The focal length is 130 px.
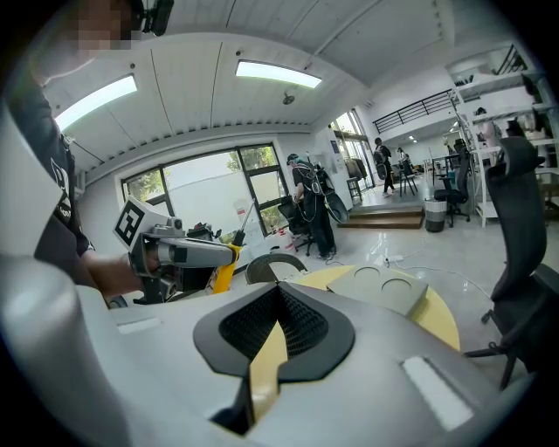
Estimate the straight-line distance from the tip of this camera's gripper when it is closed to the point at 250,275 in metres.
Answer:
0.876

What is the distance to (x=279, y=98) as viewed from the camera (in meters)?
1.910

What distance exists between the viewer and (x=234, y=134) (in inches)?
92.97

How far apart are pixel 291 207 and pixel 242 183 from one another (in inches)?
47.54

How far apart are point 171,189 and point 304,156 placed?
9.280 feet

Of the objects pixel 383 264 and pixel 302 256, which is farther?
pixel 302 256

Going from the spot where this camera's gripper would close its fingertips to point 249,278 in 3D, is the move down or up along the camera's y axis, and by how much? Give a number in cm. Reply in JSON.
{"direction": "down", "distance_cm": 34.7}

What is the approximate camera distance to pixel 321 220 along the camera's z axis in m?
1.969

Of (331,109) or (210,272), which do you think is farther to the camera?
(331,109)

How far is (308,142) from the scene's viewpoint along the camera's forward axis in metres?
3.326

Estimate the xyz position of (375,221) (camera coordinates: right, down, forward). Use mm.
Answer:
(1953, 29, 2378)

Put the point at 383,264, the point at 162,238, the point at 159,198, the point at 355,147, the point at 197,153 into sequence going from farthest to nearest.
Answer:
the point at 355,147
the point at 197,153
the point at 159,198
the point at 383,264
the point at 162,238

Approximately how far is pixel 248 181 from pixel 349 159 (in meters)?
3.610

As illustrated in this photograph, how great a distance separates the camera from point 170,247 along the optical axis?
0.474ft

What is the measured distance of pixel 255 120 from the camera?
240.9cm

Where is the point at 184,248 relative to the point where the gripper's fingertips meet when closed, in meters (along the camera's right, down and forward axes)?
(-0.117, -0.016, 0.043)

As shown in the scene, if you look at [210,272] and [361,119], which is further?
[361,119]

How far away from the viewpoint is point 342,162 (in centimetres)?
392.5

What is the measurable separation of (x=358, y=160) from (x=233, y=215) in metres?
4.522

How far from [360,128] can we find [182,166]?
729.5cm

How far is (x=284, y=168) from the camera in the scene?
3.115m

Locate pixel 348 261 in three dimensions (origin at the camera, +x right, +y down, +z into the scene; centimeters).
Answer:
(95.9, 57.9, 167.6)

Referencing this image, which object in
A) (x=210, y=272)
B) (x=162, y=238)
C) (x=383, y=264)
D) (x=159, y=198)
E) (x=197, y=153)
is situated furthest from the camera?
(x=197, y=153)

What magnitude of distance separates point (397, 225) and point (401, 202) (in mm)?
920

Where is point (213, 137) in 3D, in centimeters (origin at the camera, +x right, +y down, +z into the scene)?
(-128.7, -160.3, 217.6)

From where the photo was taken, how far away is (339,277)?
409 millimetres

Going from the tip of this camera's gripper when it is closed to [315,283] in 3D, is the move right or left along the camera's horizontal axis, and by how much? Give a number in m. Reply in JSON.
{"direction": "right", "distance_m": 0.153}
